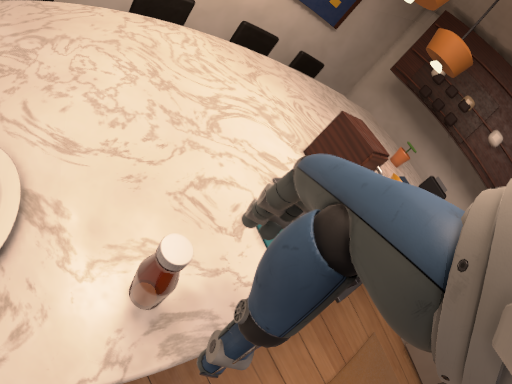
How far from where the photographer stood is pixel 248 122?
2.698 ft

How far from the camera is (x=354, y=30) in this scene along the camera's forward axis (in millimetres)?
2324

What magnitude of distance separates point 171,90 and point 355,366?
209.8 centimetres

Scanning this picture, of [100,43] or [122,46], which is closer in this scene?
[100,43]

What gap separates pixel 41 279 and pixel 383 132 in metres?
3.04

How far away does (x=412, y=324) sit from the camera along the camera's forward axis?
6.7 centimetres

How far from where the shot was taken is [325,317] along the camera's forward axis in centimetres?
165.6

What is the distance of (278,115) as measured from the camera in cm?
100.3

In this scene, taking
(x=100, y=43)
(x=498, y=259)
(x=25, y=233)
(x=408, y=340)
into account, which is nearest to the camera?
(x=498, y=259)

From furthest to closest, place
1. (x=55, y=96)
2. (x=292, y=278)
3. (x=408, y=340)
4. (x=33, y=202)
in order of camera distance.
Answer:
(x=55, y=96), (x=33, y=202), (x=292, y=278), (x=408, y=340)

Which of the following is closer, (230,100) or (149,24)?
(230,100)

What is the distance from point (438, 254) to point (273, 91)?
1.22 metres

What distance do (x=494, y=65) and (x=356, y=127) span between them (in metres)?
2.43

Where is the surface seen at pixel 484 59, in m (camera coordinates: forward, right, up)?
(1.505, 2.337, 1.355)

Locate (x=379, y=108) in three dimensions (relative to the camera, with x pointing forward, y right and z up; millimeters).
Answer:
(3047, 1726, 1167)

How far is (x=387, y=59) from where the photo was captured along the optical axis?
284.2 cm

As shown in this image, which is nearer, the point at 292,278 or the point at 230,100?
the point at 292,278

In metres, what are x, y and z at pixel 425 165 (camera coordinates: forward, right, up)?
(2.643, 2.156, 0.337)

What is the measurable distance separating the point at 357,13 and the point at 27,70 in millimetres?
2944

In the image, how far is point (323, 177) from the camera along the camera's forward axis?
0.473ft

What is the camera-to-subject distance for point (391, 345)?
1.84m

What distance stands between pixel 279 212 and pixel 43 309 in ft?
1.14

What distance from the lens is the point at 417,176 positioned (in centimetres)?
237.2
